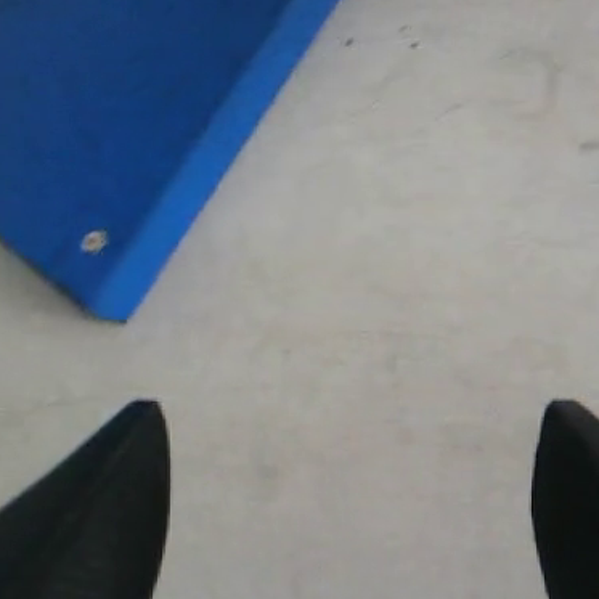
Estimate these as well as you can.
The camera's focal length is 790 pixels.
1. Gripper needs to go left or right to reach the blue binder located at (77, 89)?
left
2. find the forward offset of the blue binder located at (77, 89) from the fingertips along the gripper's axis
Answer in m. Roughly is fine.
0.17
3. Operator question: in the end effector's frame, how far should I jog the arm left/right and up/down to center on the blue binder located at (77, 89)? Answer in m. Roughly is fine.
left: 0.09; up: 0.03
